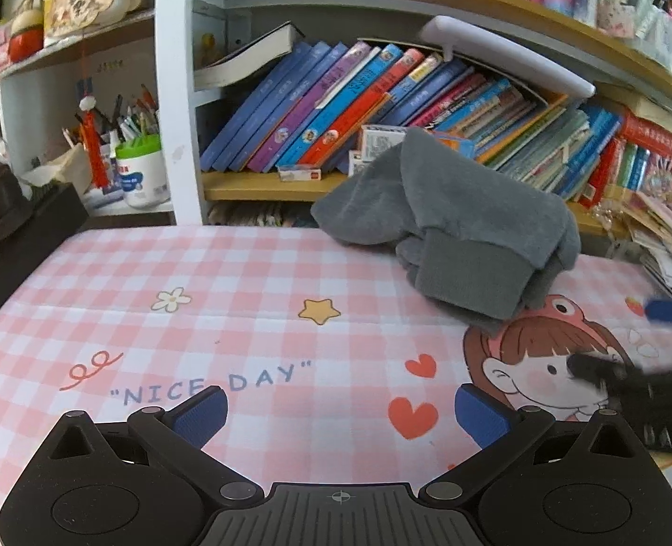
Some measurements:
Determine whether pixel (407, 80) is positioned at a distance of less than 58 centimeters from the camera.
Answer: yep
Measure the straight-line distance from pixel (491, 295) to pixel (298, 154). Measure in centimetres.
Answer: 32.8
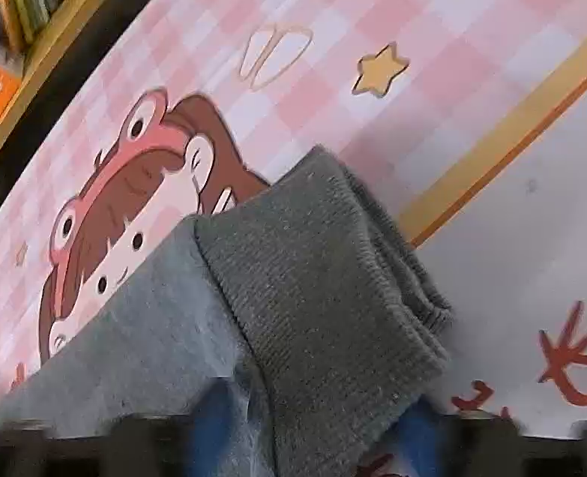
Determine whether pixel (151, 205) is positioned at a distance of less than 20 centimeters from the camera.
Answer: nope
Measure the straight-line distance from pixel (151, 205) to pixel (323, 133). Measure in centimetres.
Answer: 11.6
